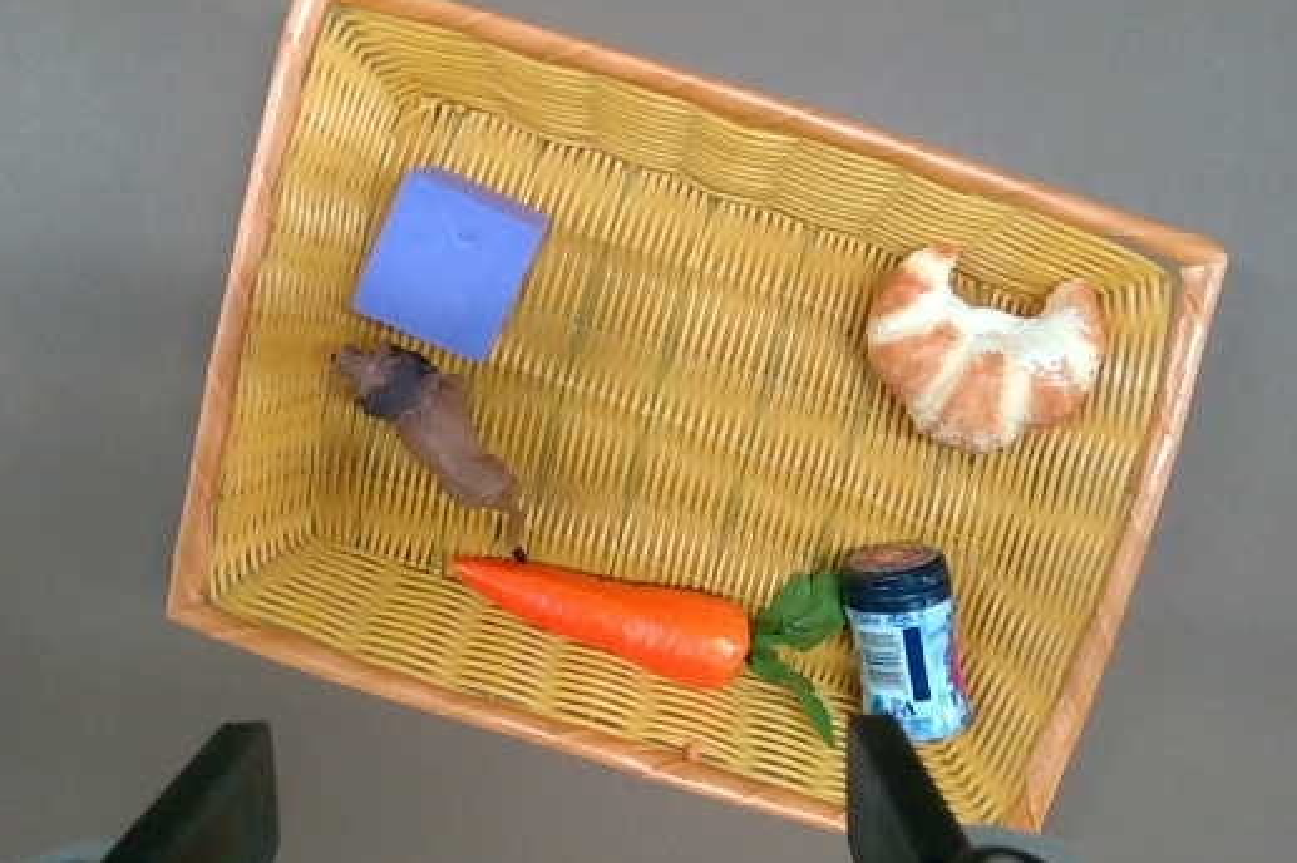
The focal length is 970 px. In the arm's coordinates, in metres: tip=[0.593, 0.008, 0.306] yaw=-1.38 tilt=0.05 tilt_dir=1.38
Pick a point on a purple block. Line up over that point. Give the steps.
Purple block: at (452, 259)
Spot straight below the gripper: (631, 441)
Gap right in the picture ≈ -0.068 m
Gap up in the picture ≈ 0.085 m
Picture right, in the arm's axes = (cos(yaw), sin(yaw)) = (cos(-1.38), sin(-1.38)) = (0.190, -0.982)
Picture up, in the arm's axes = (-sin(yaw), cos(yaw)) = (0.982, 0.190)
Move = gap right × picture right + gap up × picture up = -0.068 × (0.190, -0.982) + 0.085 × (0.982, 0.190) = (0.071, 0.083) m
Goal = tip + move = (0.593, 0.008) + (0.071, 0.083) = (0.664, 0.091) m
Distance to move = √(0.071² + 0.083²) = 0.109 m
Lined up already (within 0.02 m)? 0.109 ≥ 0.02, so no
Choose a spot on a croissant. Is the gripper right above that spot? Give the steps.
Croissant: at (982, 375)
Spot straight below the gripper: (631, 441)
Gap right in the picture ≈ 0.149 m
Gap up in the picture ≈ 0.034 m
Picture right, in the arm's axes = (cos(yaw), sin(yaw)) = (cos(-1.38), sin(-1.38)) = (0.190, -0.982)
Picture up, in the arm's axes = (-sin(yaw), cos(yaw)) = (0.982, 0.190)
Move = gap right × picture right + gap up × picture up = 0.149 × (0.190, -0.982) + 0.034 × (0.982, 0.190) = (0.062, -0.140) m
Goal = tip + move = (0.593, 0.008) + (0.062, -0.140) = (0.655, -0.132) m
Distance to move = √(0.062² + (-0.140)²) = 0.153 m
Lined up (within 0.02 m)? 0.153 ≥ 0.02, so no
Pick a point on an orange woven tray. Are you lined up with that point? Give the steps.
Orange woven tray: at (691, 422)
Spot straight below the gripper: (631, 441)
Gap right in the picture ≈ 0.029 m
Gap up in the picture ≈ 0.009 m
Picture right, in the arm's axes = (cos(yaw), sin(yaw)) = (cos(-1.38), sin(-1.38)) = (0.190, -0.982)
Picture up, in the arm's axes = (-sin(yaw), cos(yaw)) = (0.982, 0.190)
Move = gap right × picture right + gap up × picture up = 0.029 × (0.190, -0.982) + 0.009 × (0.982, 0.190) = (0.014, -0.027) m
Goal = tip + move = (0.593, 0.008) + (0.014, -0.027) = (0.607, -0.019) m
Distance to move = √(0.014² + (-0.027)²) = 0.030 m
Lined up (within 0.02 m)? 0.030 ≥ 0.02, so no
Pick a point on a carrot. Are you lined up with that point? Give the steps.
Carrot: at (691, 638)
Spot straight below the gripper: (631, 441)
Gap right in the picture ≈ 0.027 m
Gap up in the picture ≈ -0.085 m
Picture right, in the arm's axes = (cos(yaw), sin(yaw)) = (cos(-1.38), sin(-1.38)) = (0.190, -0.982)
Picture up, in the arm's axes = (-sin(yaw), cos(yaw)) = (0.982, 0.190)
Move = gap right × picture right + gap up × picture up = 0.027 × (0.190, -0.982) + (-0.085) × (0.982, 0.190) = (-0.078, -0.043) m
Goal = tip + move = (0.593, 0.008) + (-0.078, -0.043) = (0.515, -0.035) m
Distance to move = √((-0.078)² + (-0.043)²) = 0.089 m
Lined up (within 0.02 m)? 0.089 ≥ 0.02, so no
